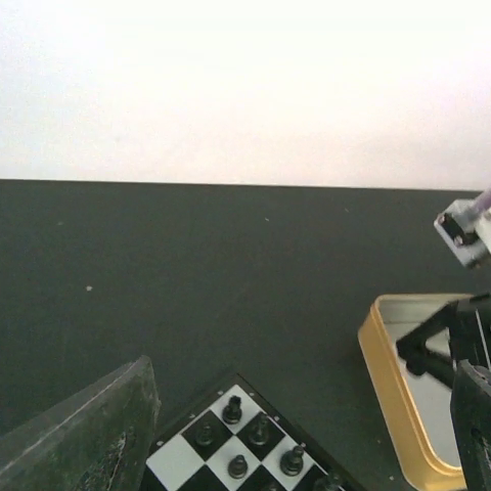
Question: Which way, and how far, should the hand shift sideways to be centered on the black pawn at 232,413 (meters)? Answer in JSON. Count right as positive.
Answer: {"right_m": -0.062}

Question: What's the left-right and up-down distance between where the gripper is pointing and the board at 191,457 (meters)? Answer in JSON. Positive means right and up.
Answer: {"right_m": -0.090, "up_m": -0.213}

Question: What advance is still needed to bring the fingertips level with the board (meters)? Answer in JSON.
Answer: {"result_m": 0.138}

Question: By how much should the gripper move forward to bring its tips level with the black pawn at 232,413 (meters)? Answer in JSON.
Answer: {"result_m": 0.169}

Question: Going by the picture from the wrist, should the gripper shift up or shift down to point at the black pawn at 232,413? Answer in JSON.
Answer: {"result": "down"}

